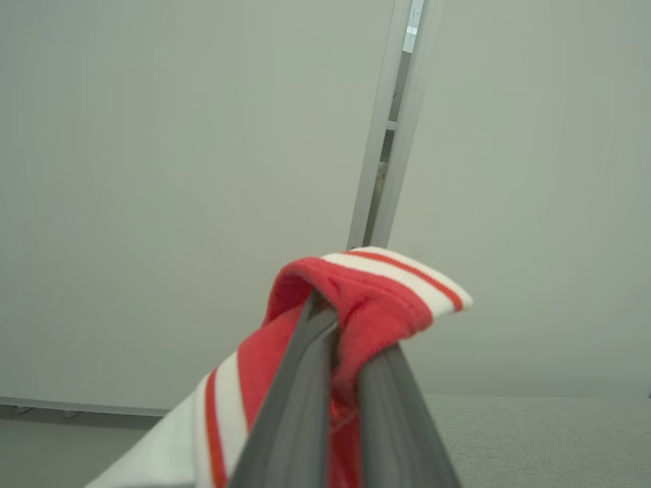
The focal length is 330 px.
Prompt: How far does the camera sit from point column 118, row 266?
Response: ~0.649 m

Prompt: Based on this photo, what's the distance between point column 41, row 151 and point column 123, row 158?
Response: ~0.140 m

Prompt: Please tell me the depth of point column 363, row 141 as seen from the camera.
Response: ~0.632 m

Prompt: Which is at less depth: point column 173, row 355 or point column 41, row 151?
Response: Point column 41, row 151

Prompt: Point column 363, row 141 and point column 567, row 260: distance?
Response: ~0.530 m

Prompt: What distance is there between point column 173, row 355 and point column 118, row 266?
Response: ~0.217 m

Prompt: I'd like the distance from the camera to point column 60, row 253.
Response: ~0.634 m

